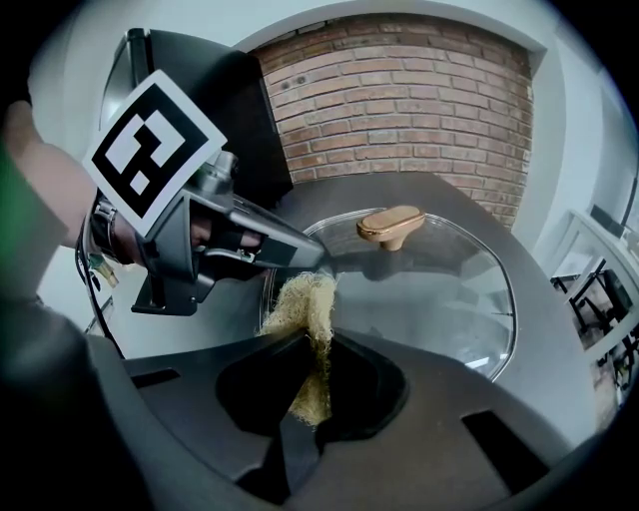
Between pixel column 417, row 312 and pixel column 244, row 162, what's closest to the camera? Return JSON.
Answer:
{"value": "pixel column 417, row 312"}
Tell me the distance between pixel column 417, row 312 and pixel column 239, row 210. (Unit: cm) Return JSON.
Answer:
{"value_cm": 17.6}
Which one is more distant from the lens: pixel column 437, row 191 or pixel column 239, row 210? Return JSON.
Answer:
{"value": "pixel column 437, row 191"}
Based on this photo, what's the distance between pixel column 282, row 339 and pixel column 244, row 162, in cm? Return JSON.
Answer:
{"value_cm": 37.2}
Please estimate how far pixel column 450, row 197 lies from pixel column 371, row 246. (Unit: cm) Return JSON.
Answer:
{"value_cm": 30.6}
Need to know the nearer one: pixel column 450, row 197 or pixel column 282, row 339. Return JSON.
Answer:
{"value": "pixel column 282, row 339"}
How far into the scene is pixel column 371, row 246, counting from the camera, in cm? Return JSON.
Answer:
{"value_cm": 21.3}
